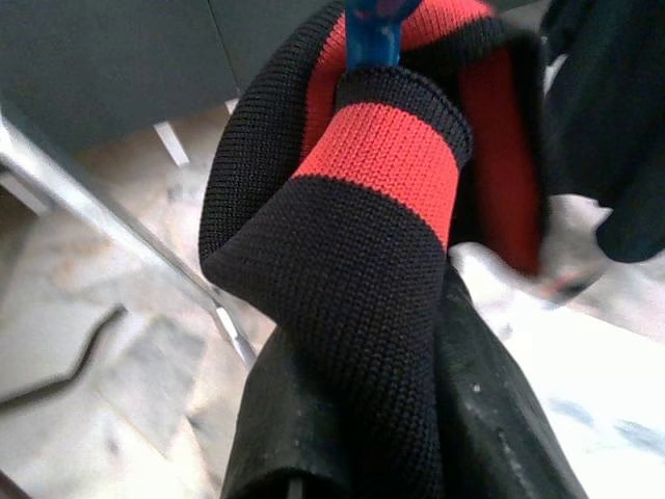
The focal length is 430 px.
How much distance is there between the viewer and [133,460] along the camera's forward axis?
2.472 feet

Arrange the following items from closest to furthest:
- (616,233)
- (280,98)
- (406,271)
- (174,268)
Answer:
(406,271), (280,98), (174,268), (616,233)

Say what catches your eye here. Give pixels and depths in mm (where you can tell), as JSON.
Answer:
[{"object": "blue hanger hook", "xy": [374, 25]}, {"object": "red-banded collar", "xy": [387, 160], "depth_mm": 60}, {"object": "metal rail", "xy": [115, 222]}, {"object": "black garment", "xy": [343, 344]}]

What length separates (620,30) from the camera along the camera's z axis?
50.5 centimetres

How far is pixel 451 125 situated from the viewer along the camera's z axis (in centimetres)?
6.8

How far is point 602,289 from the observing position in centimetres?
83.4

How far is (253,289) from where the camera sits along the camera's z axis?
0.063m

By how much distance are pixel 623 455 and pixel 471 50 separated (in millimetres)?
817

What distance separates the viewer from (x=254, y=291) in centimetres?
6.3

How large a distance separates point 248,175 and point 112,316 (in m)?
0.935

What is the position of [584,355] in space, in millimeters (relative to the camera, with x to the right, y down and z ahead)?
(453, 192, 764)

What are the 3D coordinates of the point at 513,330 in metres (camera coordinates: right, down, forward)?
(0.339, 0.154, 0.802)

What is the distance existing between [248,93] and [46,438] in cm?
96.6

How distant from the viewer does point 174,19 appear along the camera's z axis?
0.789 meters

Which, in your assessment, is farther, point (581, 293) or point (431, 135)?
point (581, 293)

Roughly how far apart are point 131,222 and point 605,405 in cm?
77.7

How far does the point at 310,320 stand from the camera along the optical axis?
2.19 inches

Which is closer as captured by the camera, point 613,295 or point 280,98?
point 280,98
